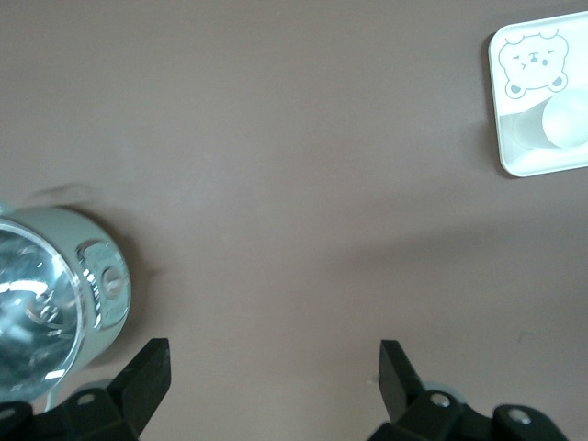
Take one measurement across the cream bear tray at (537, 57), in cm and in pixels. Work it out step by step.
Physical size ≈ 22.1 cm
Edge pixels: (536, 21), (553, 170)
Size in the image = √((553 − 536)² + (170 − 21)²) = 150 px
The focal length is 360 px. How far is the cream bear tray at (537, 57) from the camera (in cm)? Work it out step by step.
Distance = focal length × physical size ÷ size in the image = 360 × 22.1 ÷ 150 = 53.0 cm
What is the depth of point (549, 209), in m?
0.549
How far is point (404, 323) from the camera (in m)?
0.566
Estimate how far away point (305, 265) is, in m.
0.559
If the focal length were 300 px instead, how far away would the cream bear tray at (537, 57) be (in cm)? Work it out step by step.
Distance = focal length × physical size ÷ size in the image = 300 × 22.1 ÷ 150 = 44.2 cm
